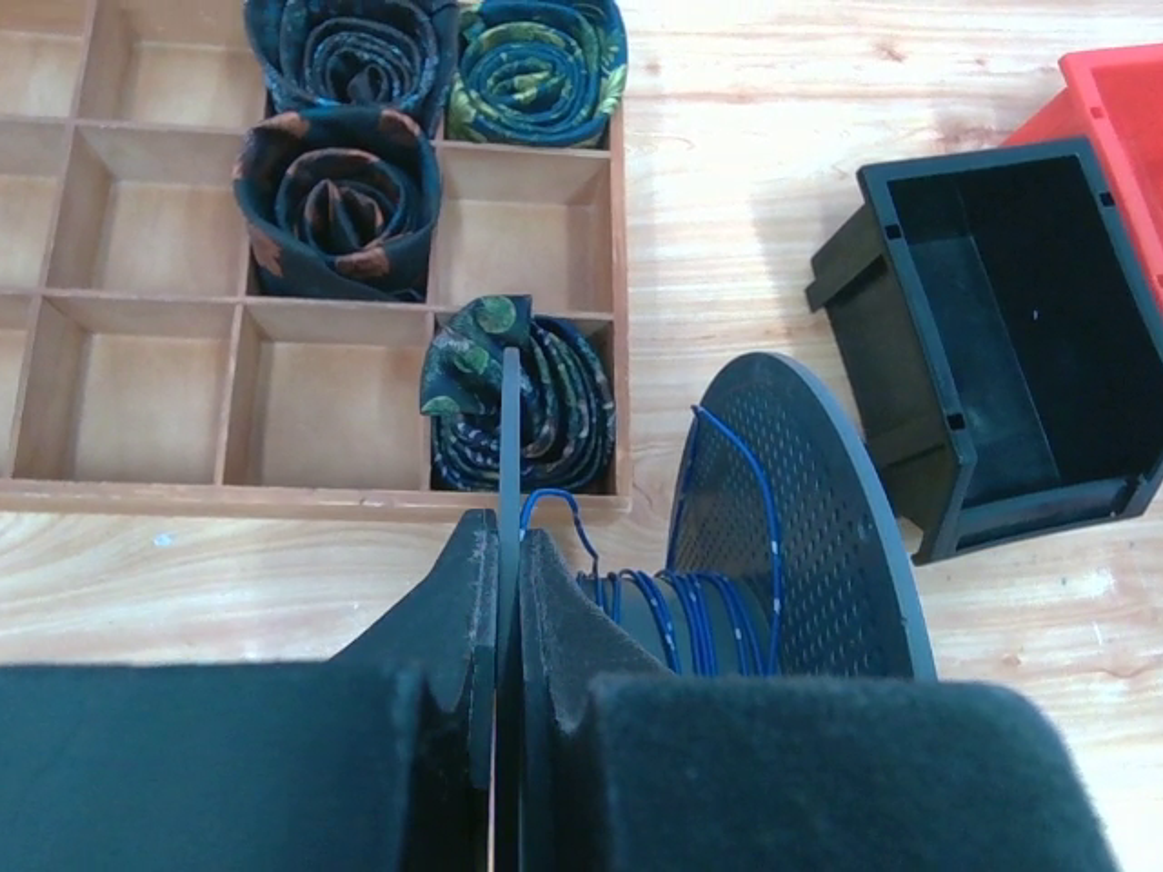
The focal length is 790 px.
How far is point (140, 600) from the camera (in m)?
0.354
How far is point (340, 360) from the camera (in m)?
0.385
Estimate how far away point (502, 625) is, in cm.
9.9
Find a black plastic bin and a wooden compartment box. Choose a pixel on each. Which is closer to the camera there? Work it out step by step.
Black plastic bin: pixel (1013, 362), depth ≈ 42.2 cm
Wooden compartment box: pixel (60, 367), depth ≈ 35.4 cm
Compare the depths: 35.4 < 42.2
Closer to the camera: wooden compartment box
